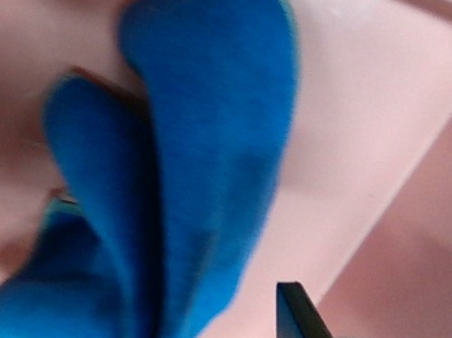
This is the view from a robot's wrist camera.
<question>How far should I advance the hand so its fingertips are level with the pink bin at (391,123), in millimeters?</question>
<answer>73mm</answer>
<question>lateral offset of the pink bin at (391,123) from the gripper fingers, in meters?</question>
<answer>right by 0.118m</answer>
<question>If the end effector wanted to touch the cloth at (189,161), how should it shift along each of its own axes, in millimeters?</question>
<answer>right by 19mm, up by 42mm, forward by 9mm</answer>
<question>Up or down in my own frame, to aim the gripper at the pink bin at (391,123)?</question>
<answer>up</answer>
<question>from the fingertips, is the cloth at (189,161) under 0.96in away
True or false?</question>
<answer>false</answer>
